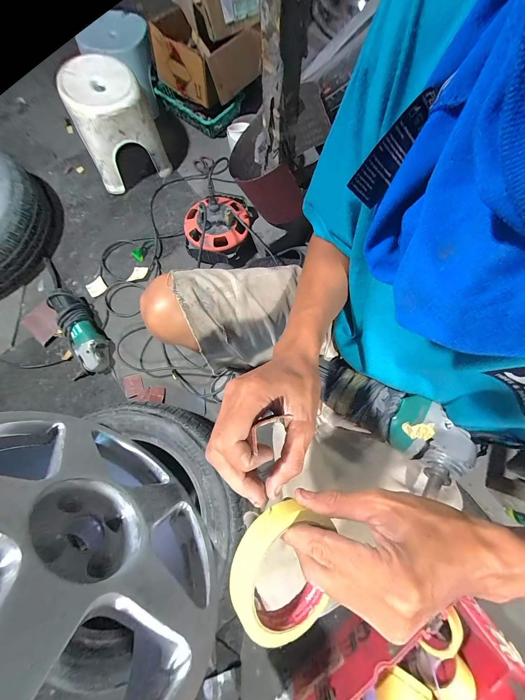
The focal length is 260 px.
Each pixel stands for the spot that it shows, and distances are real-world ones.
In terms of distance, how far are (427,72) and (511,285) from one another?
14.7cm

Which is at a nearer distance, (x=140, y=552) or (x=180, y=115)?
(x=140, y=552)

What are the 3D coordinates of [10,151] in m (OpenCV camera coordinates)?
(-1.022, -0.804, 1.038)

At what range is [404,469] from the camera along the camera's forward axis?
33.6 centimetres

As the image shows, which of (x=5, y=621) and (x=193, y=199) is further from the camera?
(x=193, y=199)

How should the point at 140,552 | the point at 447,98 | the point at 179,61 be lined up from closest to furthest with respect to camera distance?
the point at 447,98, the point at 140,552, the point at 179,61

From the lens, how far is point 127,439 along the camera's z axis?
0.587 m

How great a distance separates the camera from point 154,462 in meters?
0.583

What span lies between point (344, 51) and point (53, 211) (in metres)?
0.959

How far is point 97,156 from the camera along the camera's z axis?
0.829 m

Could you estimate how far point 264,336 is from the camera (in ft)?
1.242

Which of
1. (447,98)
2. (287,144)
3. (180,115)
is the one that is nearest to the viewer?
(447,98)

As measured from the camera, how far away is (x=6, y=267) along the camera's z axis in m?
0.779

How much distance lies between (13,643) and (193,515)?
321 mm

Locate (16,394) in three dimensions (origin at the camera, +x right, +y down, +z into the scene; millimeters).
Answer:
(-712, 129, 741)

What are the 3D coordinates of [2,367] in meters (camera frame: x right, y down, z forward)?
(-0.772, 0.053, 0.762)

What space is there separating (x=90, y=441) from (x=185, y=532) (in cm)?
26.3

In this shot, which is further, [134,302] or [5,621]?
[134,302]

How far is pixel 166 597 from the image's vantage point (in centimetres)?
35.5

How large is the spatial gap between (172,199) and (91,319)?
505 mm

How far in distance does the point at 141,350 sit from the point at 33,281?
0.449 meters

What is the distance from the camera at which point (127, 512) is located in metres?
0.436

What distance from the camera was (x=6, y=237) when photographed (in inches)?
29.65
